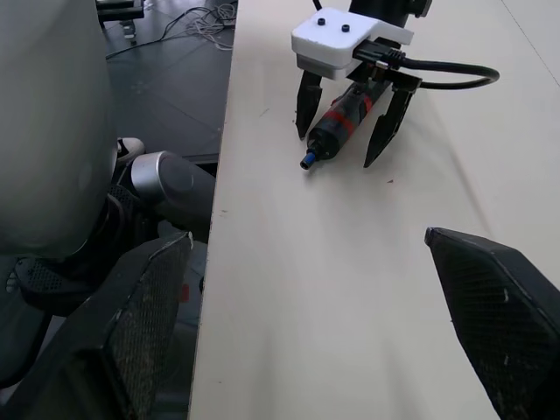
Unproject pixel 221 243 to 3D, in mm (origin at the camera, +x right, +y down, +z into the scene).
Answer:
(-44, 27, 276)

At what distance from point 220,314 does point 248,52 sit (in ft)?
1.06

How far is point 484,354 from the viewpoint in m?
0.07

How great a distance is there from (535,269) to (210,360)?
203 millimetres

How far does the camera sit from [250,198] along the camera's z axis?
0.982 ft

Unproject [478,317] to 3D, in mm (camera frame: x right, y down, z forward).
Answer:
(45, 24, 77)

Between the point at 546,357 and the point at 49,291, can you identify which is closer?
the point at 546,357

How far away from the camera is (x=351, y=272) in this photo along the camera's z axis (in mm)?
259

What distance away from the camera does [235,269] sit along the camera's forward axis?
263mm

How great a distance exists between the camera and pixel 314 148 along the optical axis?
0.978 ft

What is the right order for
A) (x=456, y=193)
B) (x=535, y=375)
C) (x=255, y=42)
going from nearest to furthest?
(x=535, y=375) < (x=456, y=193) < (x=255, y=42)

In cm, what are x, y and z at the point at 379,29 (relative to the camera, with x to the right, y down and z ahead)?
(6.8, -12.0, 22.7)

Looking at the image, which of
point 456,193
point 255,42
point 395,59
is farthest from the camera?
point 255,42

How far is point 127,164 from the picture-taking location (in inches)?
17.53

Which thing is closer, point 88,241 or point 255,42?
point 88,241

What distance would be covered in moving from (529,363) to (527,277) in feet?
0.05

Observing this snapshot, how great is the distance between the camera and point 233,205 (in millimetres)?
296

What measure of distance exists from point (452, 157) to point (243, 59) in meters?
0.26

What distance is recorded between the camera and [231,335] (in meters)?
0.23

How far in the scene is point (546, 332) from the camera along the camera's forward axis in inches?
2.36

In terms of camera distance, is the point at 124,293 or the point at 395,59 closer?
the point at 124,293

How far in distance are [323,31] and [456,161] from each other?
0.603 ft
